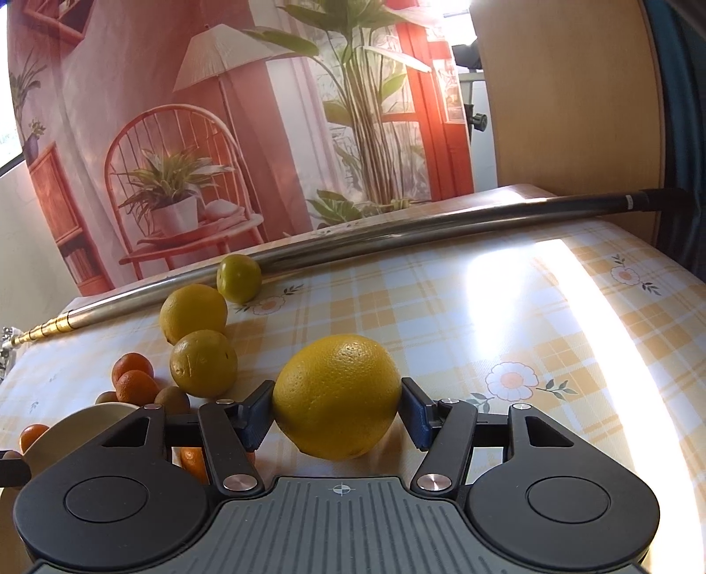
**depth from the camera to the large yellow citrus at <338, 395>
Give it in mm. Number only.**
111

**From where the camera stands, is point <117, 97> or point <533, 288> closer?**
point <533, 288>

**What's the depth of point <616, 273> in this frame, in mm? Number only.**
208

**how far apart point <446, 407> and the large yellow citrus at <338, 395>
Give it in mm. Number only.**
37

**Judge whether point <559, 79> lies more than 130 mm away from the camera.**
Yes

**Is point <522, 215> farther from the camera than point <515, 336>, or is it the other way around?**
point <522, 215>

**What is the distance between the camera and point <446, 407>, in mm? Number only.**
93

